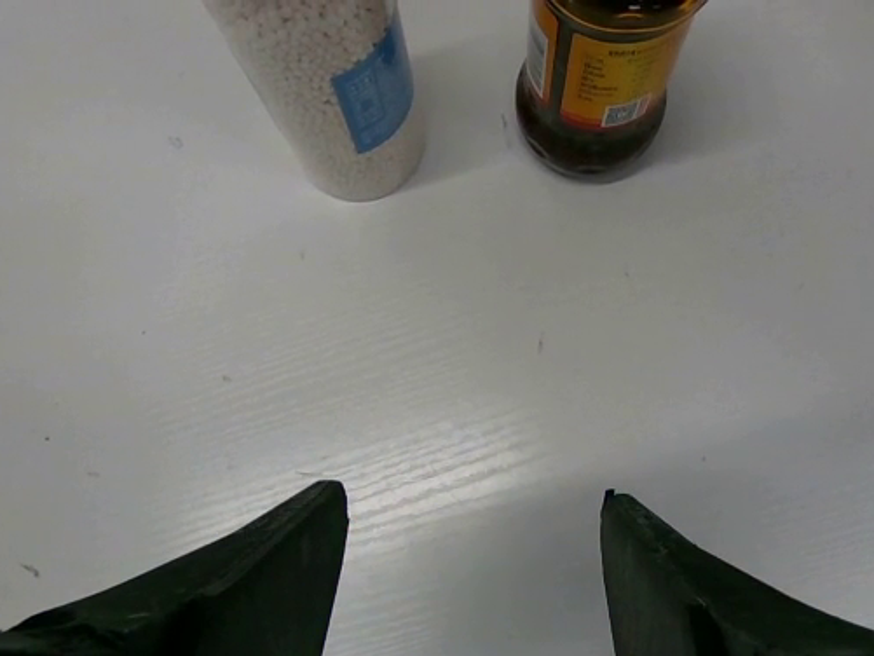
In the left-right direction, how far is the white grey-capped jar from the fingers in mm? 50 mm left
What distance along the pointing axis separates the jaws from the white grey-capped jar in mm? 146 mm
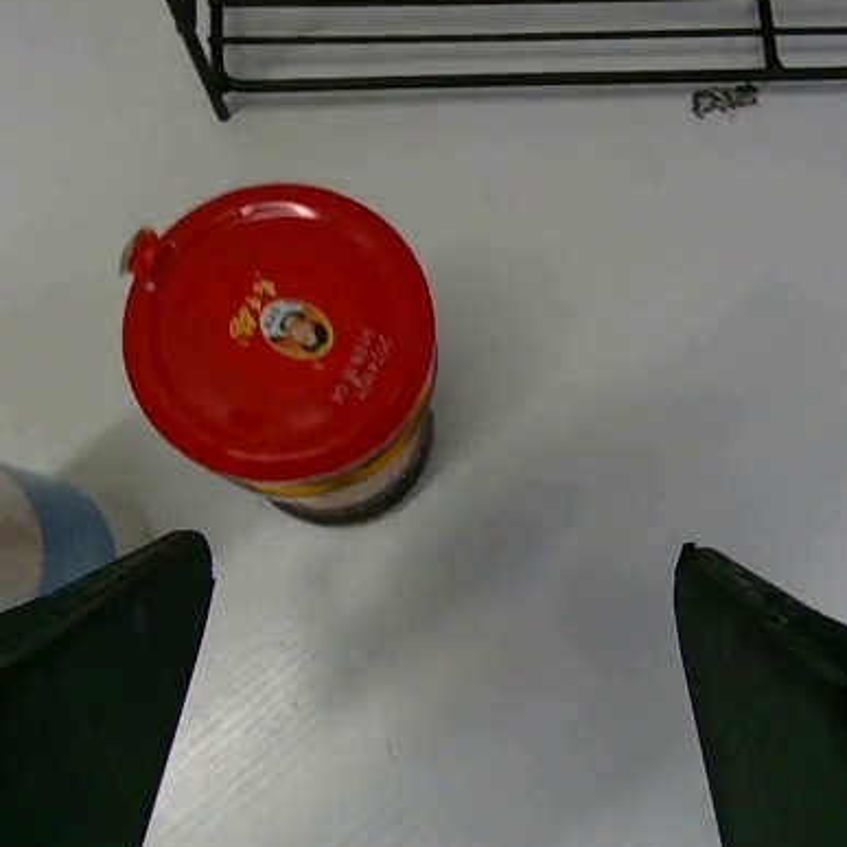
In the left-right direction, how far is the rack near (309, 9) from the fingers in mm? 61 mm left
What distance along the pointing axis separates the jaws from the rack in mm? 270 mm
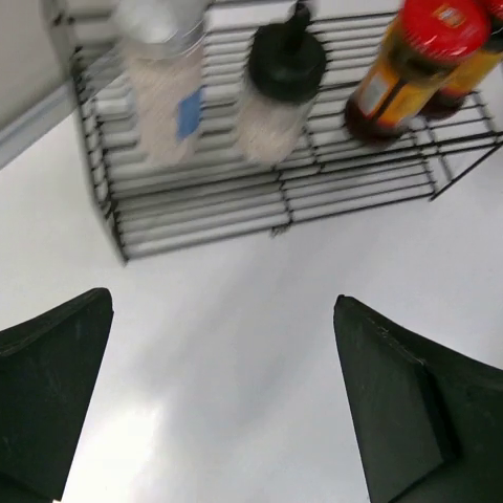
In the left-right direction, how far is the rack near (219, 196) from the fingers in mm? 19 mm left
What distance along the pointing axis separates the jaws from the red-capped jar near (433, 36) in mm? 224 mm
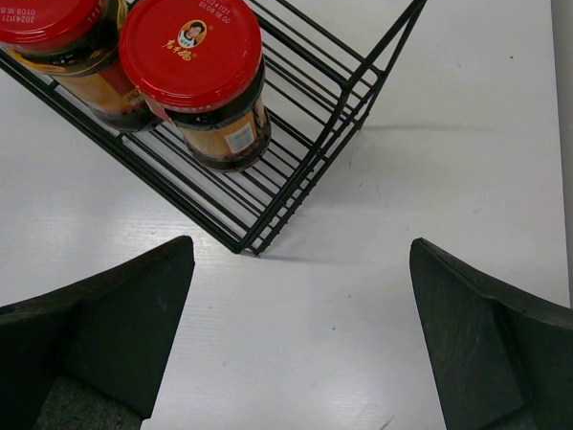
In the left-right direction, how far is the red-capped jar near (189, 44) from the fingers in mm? 53 mm left
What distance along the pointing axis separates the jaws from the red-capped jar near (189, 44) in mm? 85 mm
